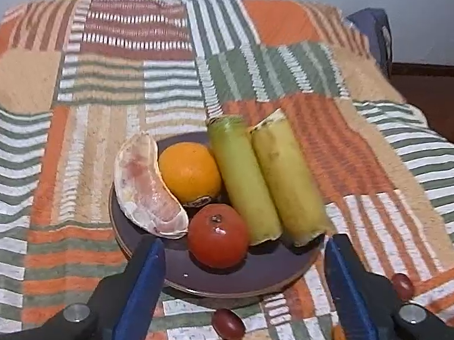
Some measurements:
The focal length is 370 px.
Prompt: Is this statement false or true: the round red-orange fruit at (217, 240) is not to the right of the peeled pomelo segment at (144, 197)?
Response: False.

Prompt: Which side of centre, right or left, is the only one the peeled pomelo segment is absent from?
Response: Right.

